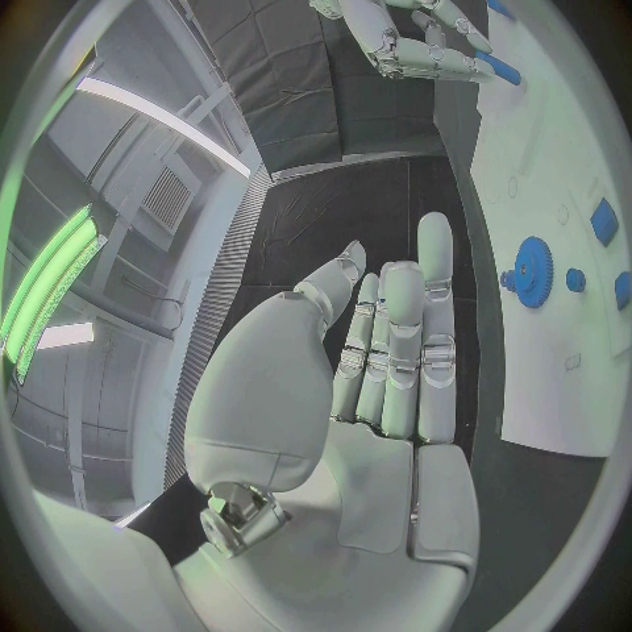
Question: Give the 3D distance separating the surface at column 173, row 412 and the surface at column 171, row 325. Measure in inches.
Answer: ~24.2 in

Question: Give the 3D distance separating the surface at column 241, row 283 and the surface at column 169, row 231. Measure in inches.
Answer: ~47.1 in

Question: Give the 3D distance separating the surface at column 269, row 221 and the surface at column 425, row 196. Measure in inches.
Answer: ~40.6 in

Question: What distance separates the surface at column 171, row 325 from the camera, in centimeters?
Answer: Roughly 126.5 cm from the viewpoint.

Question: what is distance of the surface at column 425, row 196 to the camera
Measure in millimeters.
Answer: Around 840 mm.

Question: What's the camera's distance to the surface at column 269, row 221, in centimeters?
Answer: Around 116.8 cm.

